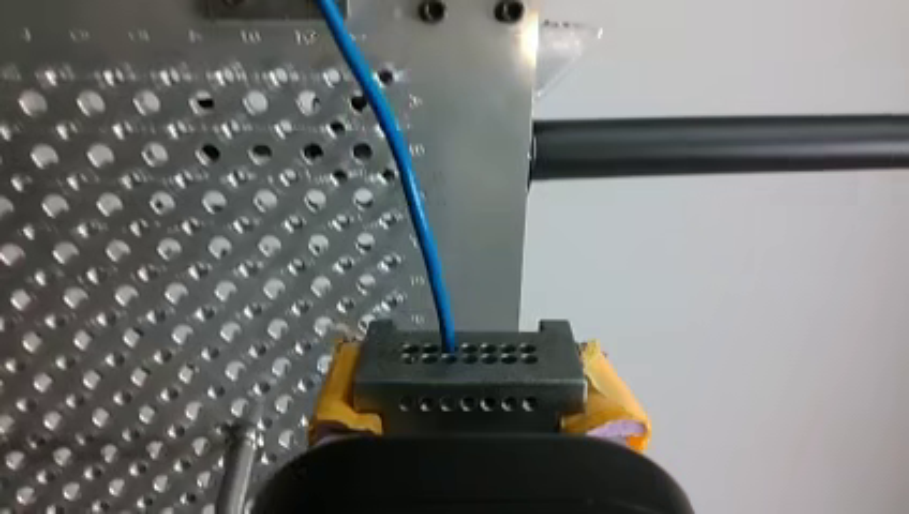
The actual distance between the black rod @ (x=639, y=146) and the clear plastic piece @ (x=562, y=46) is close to 6.9 centimeters.
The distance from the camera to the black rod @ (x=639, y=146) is 31.6 centimeters.
